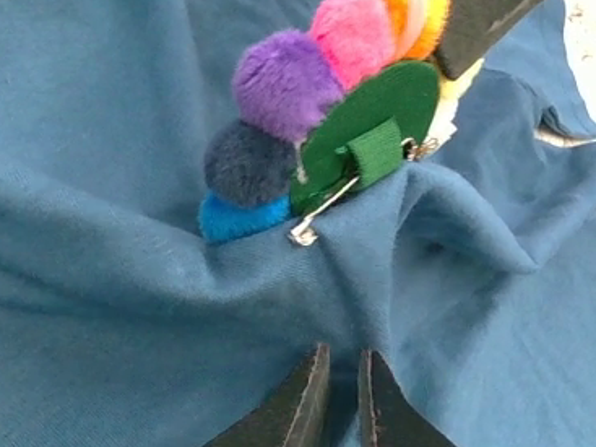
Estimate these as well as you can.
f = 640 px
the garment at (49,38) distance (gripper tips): 12 cm
